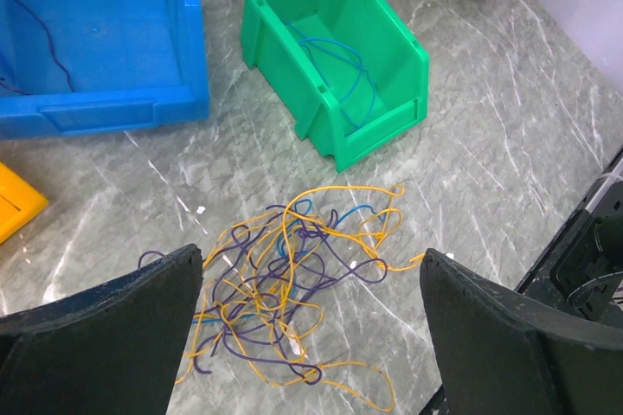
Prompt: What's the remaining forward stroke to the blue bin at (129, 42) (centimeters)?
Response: 24.9 cm

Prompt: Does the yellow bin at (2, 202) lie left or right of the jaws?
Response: left

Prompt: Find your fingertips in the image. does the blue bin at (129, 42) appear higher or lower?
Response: higher

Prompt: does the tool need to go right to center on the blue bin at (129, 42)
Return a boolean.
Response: false

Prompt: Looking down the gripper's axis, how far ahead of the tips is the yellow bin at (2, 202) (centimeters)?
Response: 7.0 cm

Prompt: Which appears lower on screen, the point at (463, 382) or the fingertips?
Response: the point at (463, 382)

